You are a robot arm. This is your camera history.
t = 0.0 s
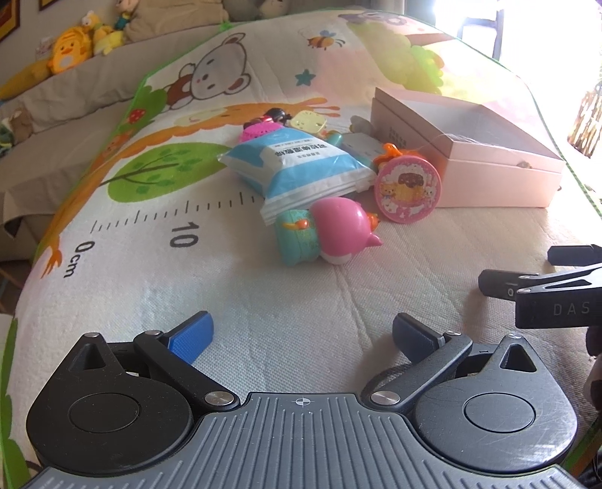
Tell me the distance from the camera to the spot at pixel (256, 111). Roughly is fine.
The camera is separated from the spot at pixel (256, 111) by 18 inches.
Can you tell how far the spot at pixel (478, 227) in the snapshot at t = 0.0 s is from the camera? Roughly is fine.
The image puts the spot at pixel (478, 227) in the snapshot at t = 0.0 s at a depth of 9 inches.
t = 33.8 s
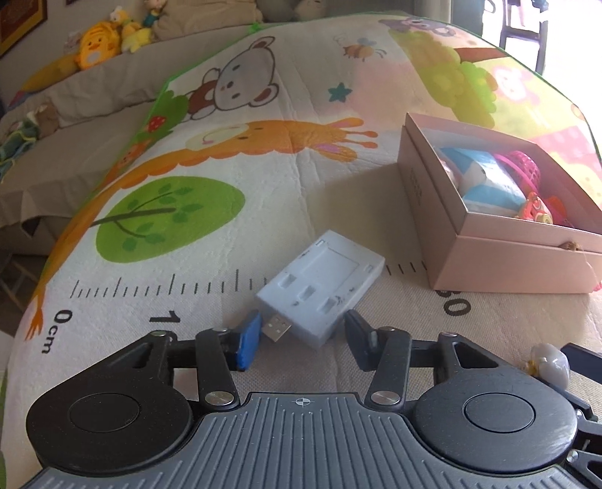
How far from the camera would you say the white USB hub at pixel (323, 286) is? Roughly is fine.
The camera's distance to the white USB hub at pixel (323, 286) comes out to 6 inches.
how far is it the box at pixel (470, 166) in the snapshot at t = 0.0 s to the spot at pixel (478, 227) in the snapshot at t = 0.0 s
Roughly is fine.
Taking depth into account, the box at pixel (470, 166) in the snapshot at t = 0.0 s and the spot at pixel (478, 227) in the snapshot at t = 0.0 s are 2 inches apart.
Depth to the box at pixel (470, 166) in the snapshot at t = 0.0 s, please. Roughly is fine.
The distance between the lens and the box at pixel (470, 166) in the snapshot at t = 0.0 s is 9 inches.
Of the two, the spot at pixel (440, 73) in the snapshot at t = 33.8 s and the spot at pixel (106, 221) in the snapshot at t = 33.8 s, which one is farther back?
Ranking the spot at pixel (440, 73) in the snapshot at t = 33.8 s and the spot at pixel (106, 221) in the snapshot at t = 33.8 s by depth, the farther comes out as the spot at pixel (440, 73) in the snapshot at t = 33.8 s.
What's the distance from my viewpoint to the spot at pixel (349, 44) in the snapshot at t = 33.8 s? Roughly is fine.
The image puts the spot at pixel (349, 44) in the snapshot at t = 33.8 s at a depth of 18 inches.
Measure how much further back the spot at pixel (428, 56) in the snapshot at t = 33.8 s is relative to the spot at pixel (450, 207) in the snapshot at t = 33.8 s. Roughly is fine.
With the spot at pixel (450, 207) in the snapshot at t = 33.8 s set to zero depth, the spot at pixel (428, 56) in the snapshot at t = 33.8 s sits at 10 inches.
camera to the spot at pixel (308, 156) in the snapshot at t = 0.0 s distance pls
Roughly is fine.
Measured from the camera, the spot at pixel (308, 156) in the snapshot at t = 0.0 s is 9 inches away.
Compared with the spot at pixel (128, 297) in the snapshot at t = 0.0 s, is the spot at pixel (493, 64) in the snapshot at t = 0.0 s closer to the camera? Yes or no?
No
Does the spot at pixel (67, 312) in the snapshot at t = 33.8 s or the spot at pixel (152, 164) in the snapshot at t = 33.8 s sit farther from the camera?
Ranking the spot at pixel (67, 312) in the snapshot at t = 33.8 s and the spot at pixel (152, 164) in the snapshot at t = 33.8 s by depth, the farther comes out as the spot at pixel (152, 164) in the snapshot at t = 33.8 s.
